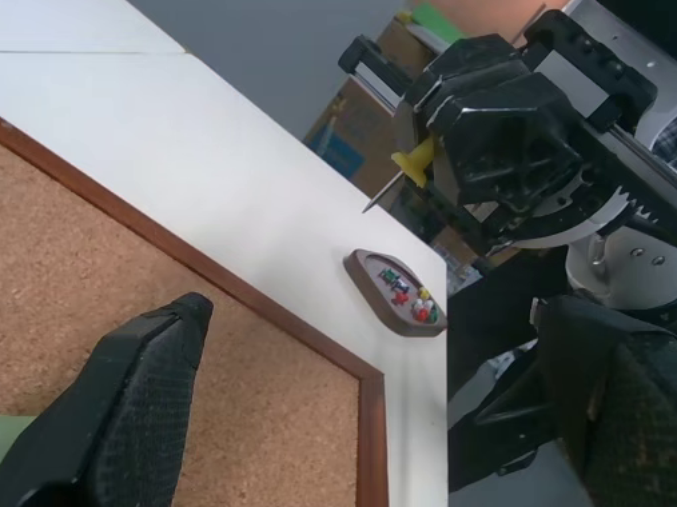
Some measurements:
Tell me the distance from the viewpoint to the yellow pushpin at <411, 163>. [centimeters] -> 12.3 cm
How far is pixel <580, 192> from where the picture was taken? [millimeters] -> 151 mm
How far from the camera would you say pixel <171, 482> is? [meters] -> 0.082 m
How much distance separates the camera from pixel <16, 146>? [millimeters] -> 260 mm
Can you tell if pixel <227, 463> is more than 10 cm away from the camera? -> yes
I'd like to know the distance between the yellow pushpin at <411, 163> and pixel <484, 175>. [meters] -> 0.017 m
